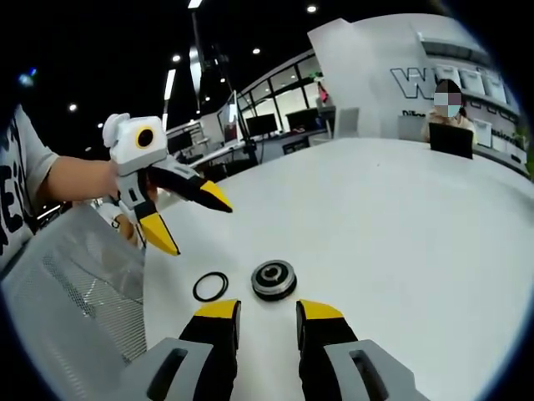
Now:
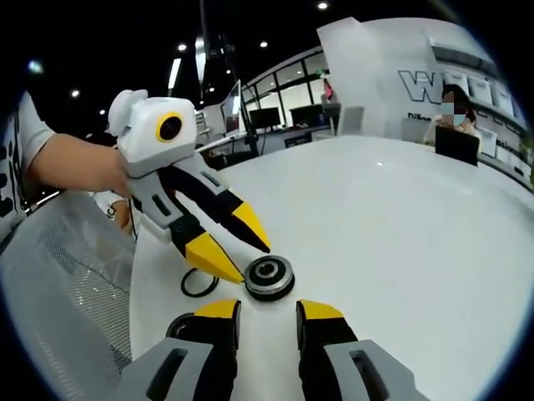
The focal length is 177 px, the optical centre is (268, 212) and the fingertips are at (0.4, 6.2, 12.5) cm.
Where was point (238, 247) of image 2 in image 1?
[244, 254]
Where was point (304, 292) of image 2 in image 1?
[305, 293]
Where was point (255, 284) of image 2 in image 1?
[261, 285]
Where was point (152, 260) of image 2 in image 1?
[162, 269]
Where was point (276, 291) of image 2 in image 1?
[280, 291]
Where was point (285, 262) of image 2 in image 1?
[288, 266]
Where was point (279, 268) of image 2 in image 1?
[282, 271]
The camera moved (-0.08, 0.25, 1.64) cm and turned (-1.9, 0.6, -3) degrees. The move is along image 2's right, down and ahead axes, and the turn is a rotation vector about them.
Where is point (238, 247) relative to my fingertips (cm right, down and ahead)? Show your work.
In image 1: (244, 254)
Lens distortion: small
Without the rotation = (244, 254) rotated by (1.9, -0.6, 3) degrees = (240, 247)
Shift in x = 240 − 238 = 2 px, too small to triangulate
Depth by eye ≈ 21.0 cm
Right of the camera ≈ -3.7 cm
Down from the camera ≈ 4.3 cm
Offset = (right, down, depth) − fingertips = (-3.7, 4.3, 21.0) − (0.4, 6.2, 12.5) = (-4.1, -1.9, 8.5) cm
Is that point where the fingertips would close? no
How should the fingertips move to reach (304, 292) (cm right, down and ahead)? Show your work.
In image 1: (305, 293)
Lens distortion: small
Without the rotation = (305, 293) rotated by (1.9, -0.6, 3) degrees = (298, 288)
Shift in x = 298 − 304 = -6 px, too small to triangulate
Depth by eye ≈ 13.7 cm
Right of the camera ≈ 3.0 cm
Down from the camera ≈ 6.8 cm
Offset = (right, down, depth) − fingertips = (3.0, 6.8, 13.7) − (0.4, 6.2, 12.5) = (2.6, 0.6, 1.2) cm
Is that point where the fingertips would close? maybe
